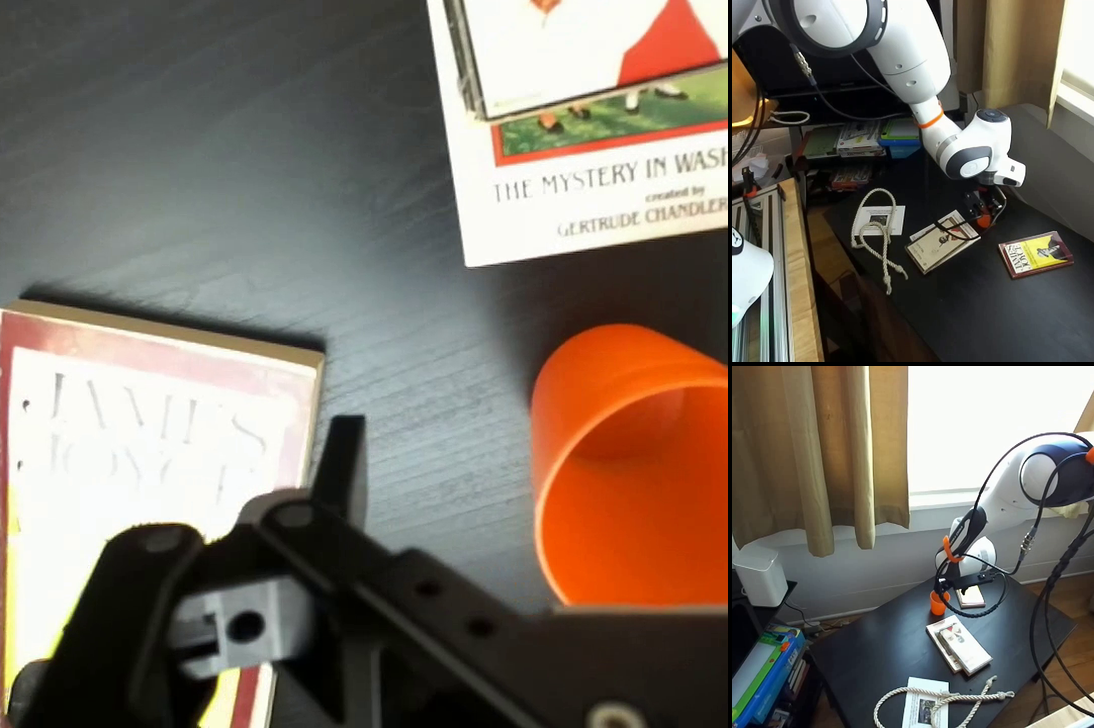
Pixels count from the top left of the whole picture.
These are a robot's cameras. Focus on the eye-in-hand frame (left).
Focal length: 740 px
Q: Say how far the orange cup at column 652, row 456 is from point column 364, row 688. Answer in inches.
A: 7.4 in
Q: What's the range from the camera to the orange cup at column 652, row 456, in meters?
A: 0.257 m
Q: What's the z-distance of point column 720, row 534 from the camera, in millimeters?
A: 210 mm
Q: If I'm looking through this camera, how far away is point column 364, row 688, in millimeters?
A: 99 mm
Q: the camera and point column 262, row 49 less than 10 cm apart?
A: no
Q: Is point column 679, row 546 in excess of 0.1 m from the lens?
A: yes
